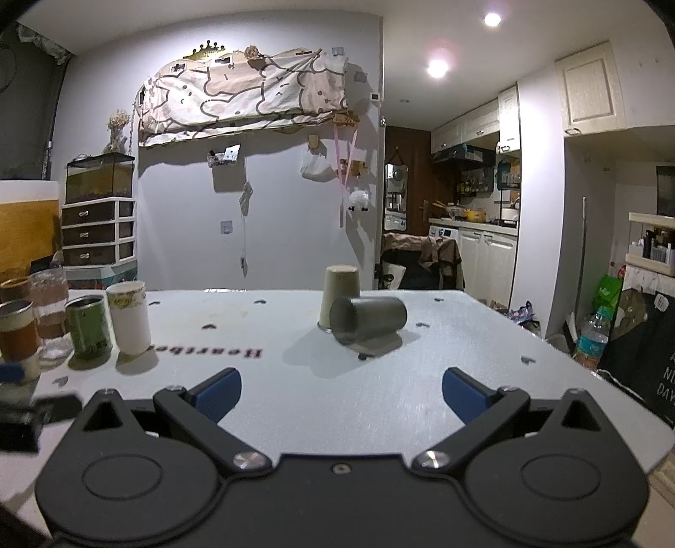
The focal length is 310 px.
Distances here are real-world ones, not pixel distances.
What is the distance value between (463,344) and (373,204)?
0.948 meters

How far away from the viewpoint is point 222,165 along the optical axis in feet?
3.861

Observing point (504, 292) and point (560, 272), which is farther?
point (504, 292)

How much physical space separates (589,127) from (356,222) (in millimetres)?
1288

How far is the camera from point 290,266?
4.366 ft

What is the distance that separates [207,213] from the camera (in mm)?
1230

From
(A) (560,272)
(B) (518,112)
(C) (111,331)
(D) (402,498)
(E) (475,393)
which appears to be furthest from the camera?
(B) (518,112)

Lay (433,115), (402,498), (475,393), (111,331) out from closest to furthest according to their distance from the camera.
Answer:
(402,498)
(475,393)
(111,331)
(433,115)

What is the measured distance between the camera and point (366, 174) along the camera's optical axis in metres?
1.261

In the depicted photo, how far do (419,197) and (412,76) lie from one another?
1.637 m

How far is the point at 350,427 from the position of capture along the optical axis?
11.16 inches

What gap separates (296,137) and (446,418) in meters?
1.230

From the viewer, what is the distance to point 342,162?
4.043ft

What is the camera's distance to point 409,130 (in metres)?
3.129

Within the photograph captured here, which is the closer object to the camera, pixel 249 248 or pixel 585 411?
pixel 585 411

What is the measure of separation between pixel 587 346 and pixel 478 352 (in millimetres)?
1290

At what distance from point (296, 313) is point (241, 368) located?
22.9 cm

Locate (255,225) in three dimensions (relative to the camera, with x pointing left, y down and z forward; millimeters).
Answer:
(378, -289, 1273)

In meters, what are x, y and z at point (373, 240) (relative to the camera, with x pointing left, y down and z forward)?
(-0.121, -0.231, 1.349)

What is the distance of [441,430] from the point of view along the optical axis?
0.276 meters

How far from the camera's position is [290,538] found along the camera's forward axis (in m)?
0.038

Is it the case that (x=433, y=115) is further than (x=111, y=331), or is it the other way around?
(x=433, y=115)

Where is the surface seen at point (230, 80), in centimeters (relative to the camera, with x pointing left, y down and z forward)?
(49.3, -92.1, 106.1)
